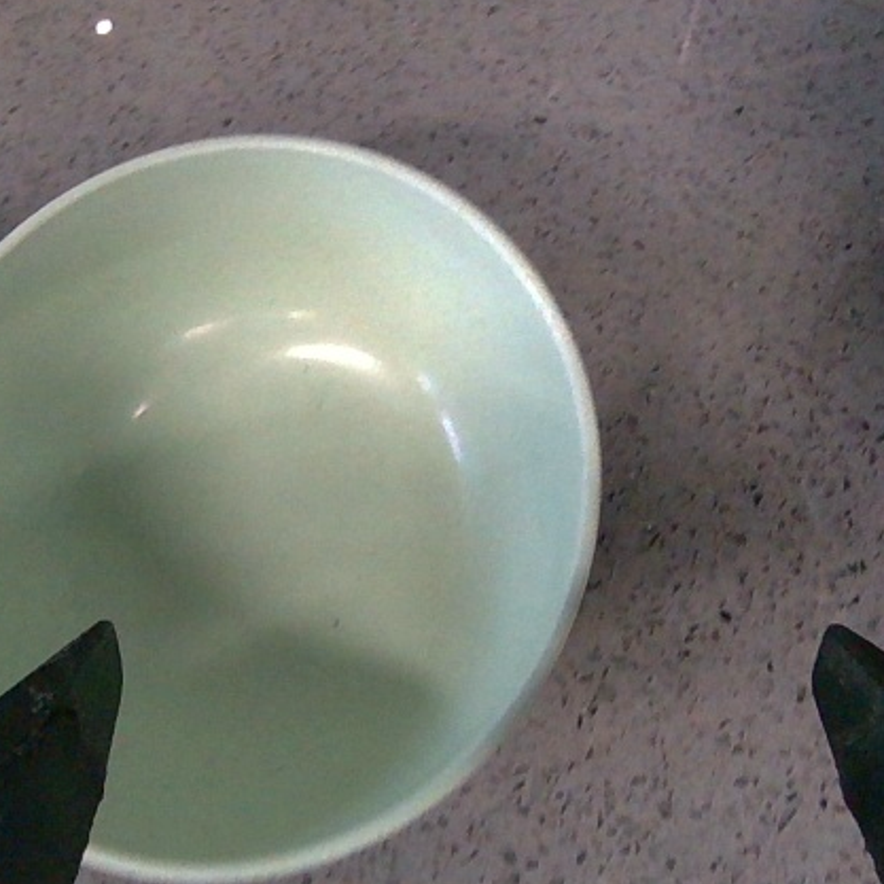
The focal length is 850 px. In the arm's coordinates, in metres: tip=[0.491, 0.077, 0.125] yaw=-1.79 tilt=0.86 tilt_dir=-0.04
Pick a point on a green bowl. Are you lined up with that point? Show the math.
Green bowl: at (238, 499)
Where the gripper would land, going straight down: (493, 684)
Gap right in the picture ≈ -0.058 m
Gap up in the picture ≈ 0.042 m
Picture right, in the arm's axes = (cos(yaw), sin(yaw)) = (cos(-1.79), sin(-1.79)) = (-0.217, -0.976)
Picture up, in the arm's axes = (-sin(yaw), cos(yaw)) = (0.976, -0.217)
Move = gap right · picture right + gap up · picture up = -0.058 · (-0.217, -0.976) + 0.042 · (0.976, -0.217) = (0.054, 0.047) m
New position = tip + move = (0.491, 0.077) + (0.054, 0.047) = (0.545, 0.124) m
Length of the move = √(0.054² + 0.047²) = 0.072 m
Lined up (within 0.02 m)? 0.072 ≥ 0.02, so no
